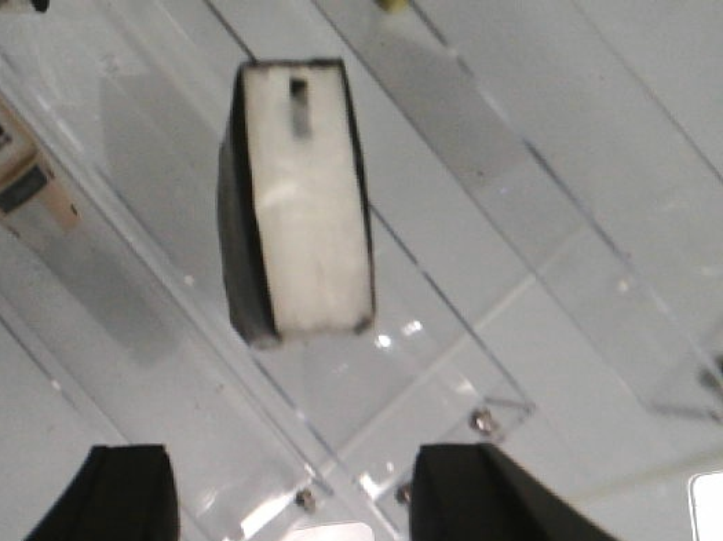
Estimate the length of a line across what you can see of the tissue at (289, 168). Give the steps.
Actual size ~ 5.9 cm
Edges: (279, 59), (305, 338)
Size in pixels = sqrt((305 - 279)**2 + (338 - 59)**2) = 280 px
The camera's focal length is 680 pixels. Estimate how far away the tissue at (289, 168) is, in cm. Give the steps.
Distance from the camera = focal length * actual size / size in pixels = 680 * 5.9 / 280 = 14.3 cm
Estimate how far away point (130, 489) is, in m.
0.10
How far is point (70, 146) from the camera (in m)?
0.28
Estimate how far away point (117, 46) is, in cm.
28.7
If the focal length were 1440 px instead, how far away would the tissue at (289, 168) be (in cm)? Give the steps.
Distance from the camera = focal length * actual size / size in pixels = 1440 * 5.9 / 280 = 30.3 cm
